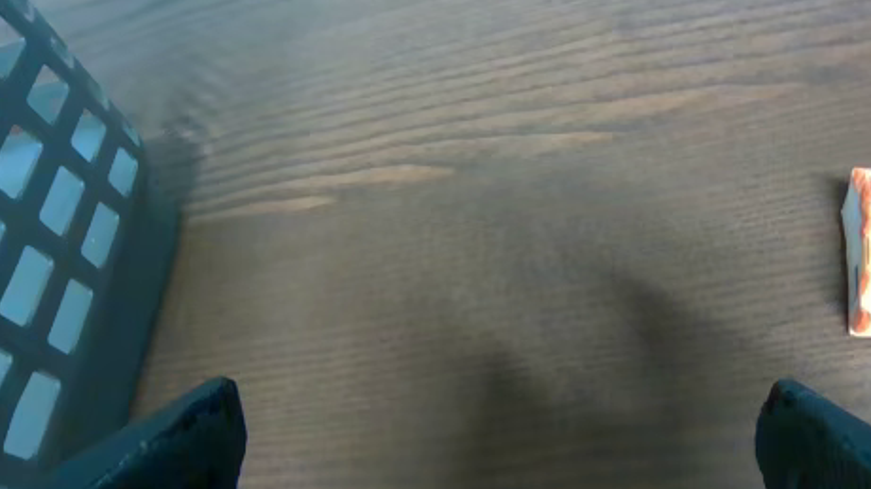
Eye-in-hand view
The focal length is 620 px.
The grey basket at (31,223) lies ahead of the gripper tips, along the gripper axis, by 4.4 inches.
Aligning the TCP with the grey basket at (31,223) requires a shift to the left.
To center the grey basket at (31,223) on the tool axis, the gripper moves 6.2 inches left and 1.1 inches down.
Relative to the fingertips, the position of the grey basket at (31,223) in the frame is higher.
